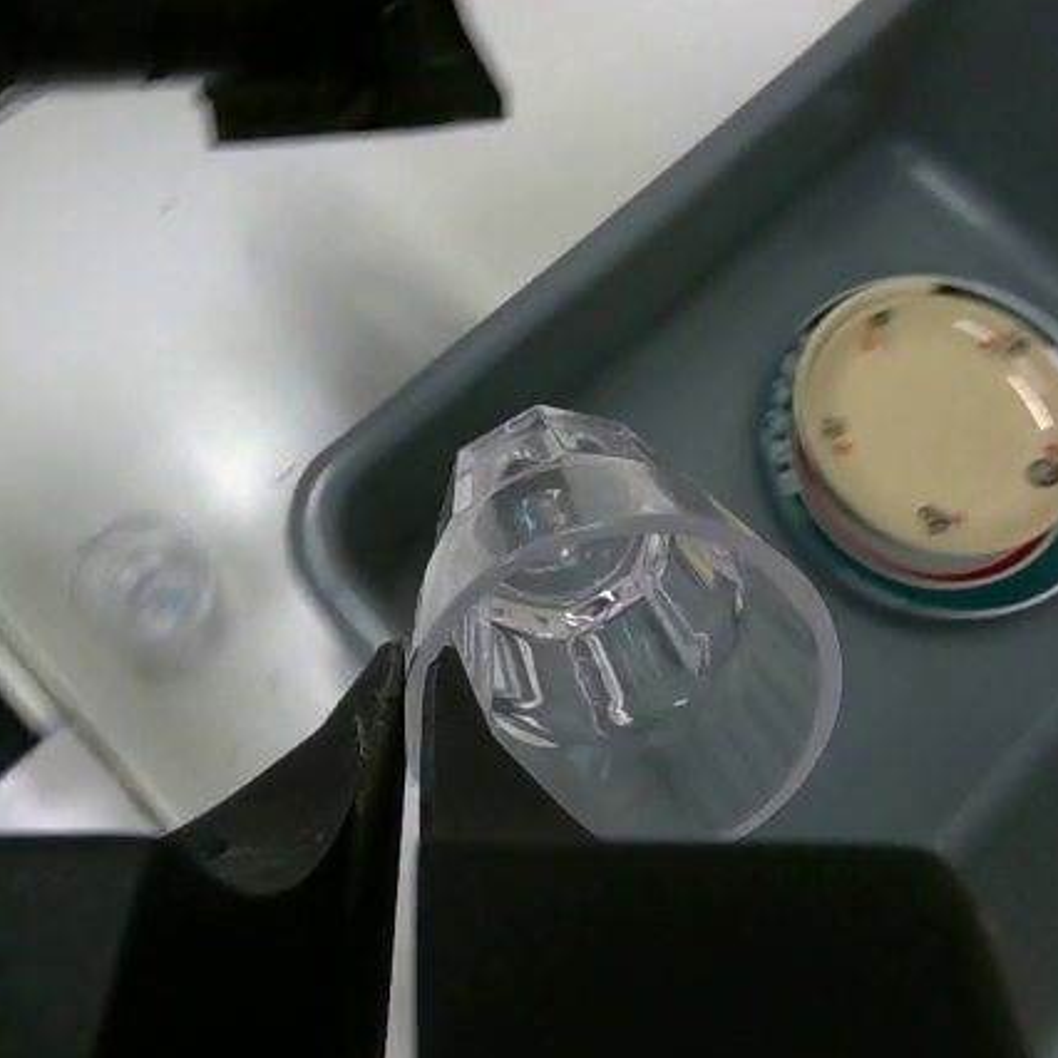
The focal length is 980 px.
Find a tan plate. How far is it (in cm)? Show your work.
Pixel: (940, 418)
Opposite edges: (857, 296), (1021, 542)
Span in pixels = √((1021 - 857)² + (542 - 296)²) = 296 px
True span ≈ 16.1 cm
Depth = focal length × true span / span in pixels = 980 × 16.1 / 296 = 53.3 cm
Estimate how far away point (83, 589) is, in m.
0.54
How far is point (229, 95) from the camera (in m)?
0.36
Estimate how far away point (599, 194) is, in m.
0.61
